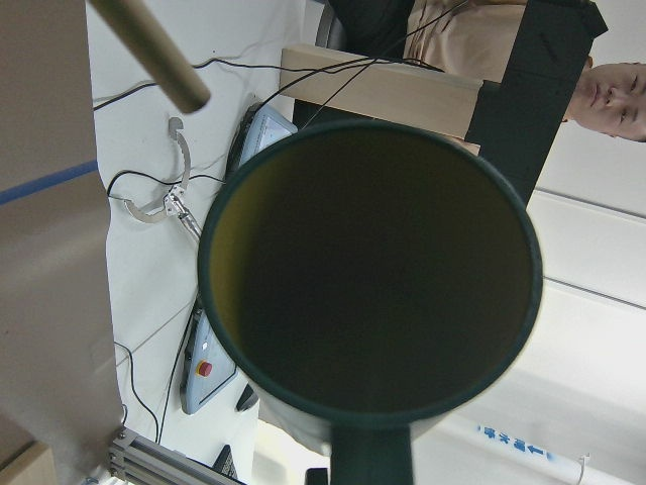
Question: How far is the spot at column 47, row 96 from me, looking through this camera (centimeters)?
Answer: 36.8 cm.

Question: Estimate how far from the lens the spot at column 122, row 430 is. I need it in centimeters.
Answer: 61.1 cm.

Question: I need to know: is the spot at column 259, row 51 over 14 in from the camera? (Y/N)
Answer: Y.

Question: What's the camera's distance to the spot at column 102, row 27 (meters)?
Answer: 0.524 m.

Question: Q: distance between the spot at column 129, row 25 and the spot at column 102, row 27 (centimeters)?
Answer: 51.2 cm.

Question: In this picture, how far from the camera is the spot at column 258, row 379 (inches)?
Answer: 3.5 in.

